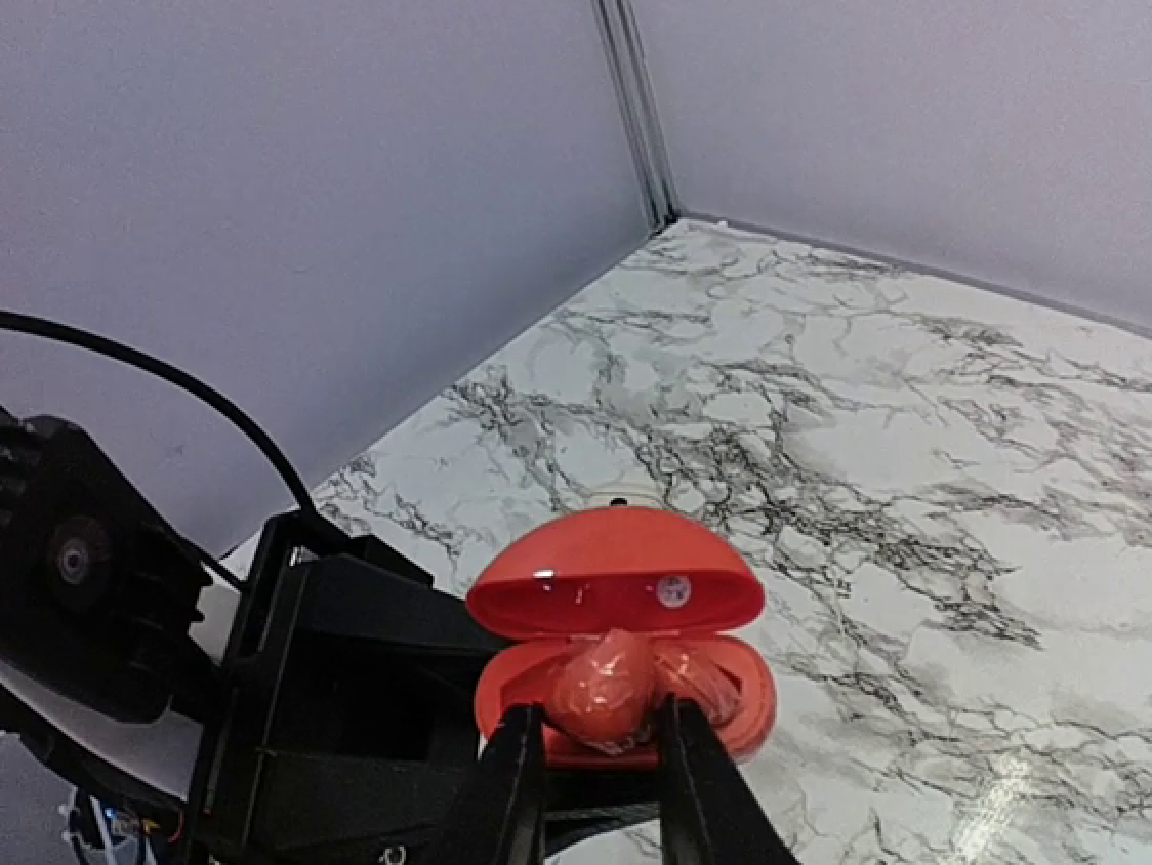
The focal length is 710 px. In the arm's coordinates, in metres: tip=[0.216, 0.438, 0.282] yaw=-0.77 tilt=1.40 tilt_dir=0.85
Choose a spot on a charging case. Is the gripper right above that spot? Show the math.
Charging case: pixel (613, 599)
Spot straight below the gripper: (605, 732)
Gap right in the picture ≈ 0.002 m
Gap up in the picture ≈ 0.022 m
Picture right, in the arm's axes = (cos(yaw), sin(yaw)) = (cos(-0.77), sin(-0.77)) = (0.718, -0.696)
Picture up, in the arm's axes = (-sin(yaw), cos(yaw)) = (0.696, 0.718)
Move = gap right · picture right + gap up · picture up = 0.002 · (0.718, -0.696) + 0.022 · (0.696, 0.718) = (0.017, 0.014) m
Goal = tip + move = (0.216, 0.438) + (0.017, 0.014) = (0.233, 0.452) m
Distance to move = √(0.017² + 0.014²) = 0.022 m
Lined up (within 0.02 m)? 0.022 ≥ 0.02, so no
